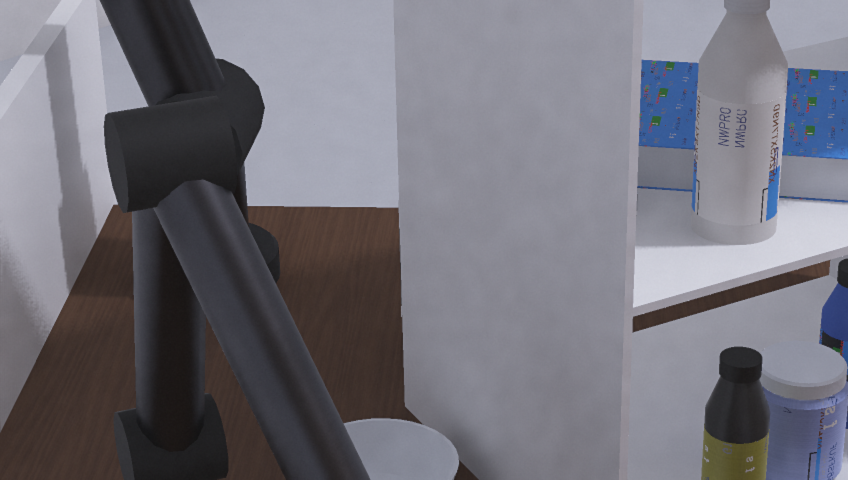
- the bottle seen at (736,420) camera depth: 1.33 m
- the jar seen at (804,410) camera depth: 1.39 m
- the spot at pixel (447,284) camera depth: 1.43 m
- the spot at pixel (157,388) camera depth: 1.24 m
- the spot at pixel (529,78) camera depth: 1.24 m
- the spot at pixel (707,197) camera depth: 1.28 m
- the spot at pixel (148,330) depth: 1.20 m
